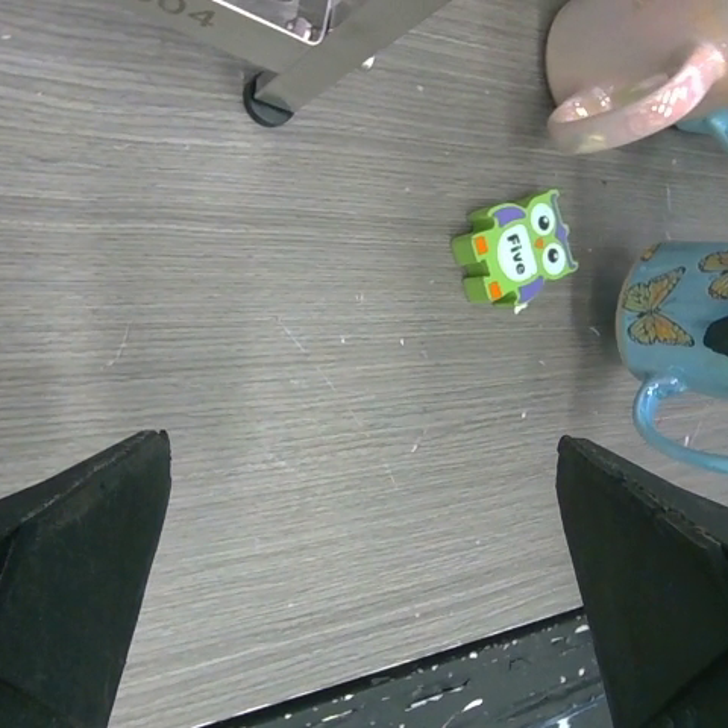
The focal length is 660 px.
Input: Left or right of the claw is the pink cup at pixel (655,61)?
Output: Right
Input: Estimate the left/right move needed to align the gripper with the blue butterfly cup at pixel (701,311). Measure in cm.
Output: Right: 17 cm
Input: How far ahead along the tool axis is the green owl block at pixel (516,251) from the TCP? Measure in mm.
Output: 192 mm
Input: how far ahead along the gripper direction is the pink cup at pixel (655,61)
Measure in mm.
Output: 235 mm
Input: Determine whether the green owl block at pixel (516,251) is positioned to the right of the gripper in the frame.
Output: Yes
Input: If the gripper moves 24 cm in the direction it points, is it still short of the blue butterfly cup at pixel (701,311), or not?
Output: No
